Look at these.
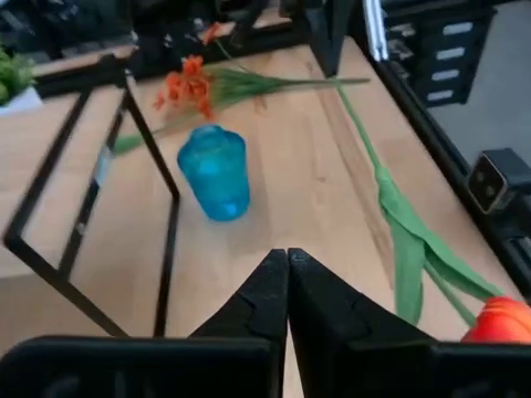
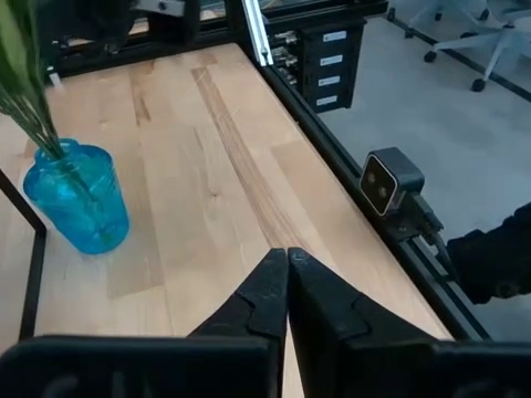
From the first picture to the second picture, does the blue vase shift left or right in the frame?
left
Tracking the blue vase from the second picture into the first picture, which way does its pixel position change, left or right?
right
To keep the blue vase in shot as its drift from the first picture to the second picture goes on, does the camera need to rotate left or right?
left
